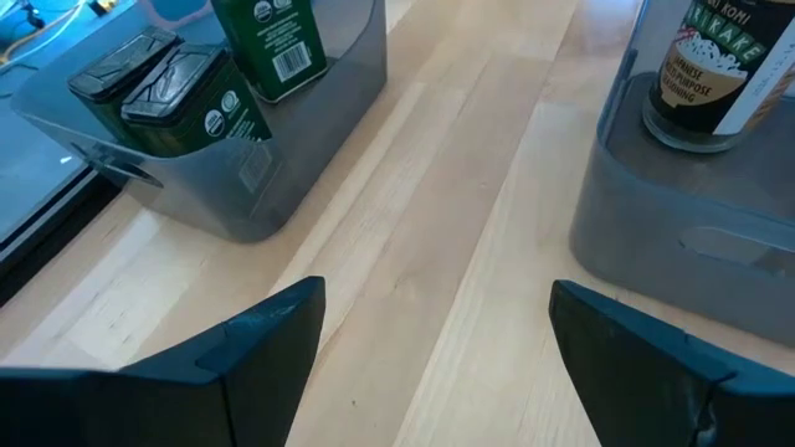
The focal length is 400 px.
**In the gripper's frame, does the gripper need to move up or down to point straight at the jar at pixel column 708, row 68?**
Up.

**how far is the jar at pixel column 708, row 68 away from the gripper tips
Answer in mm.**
196 mm.

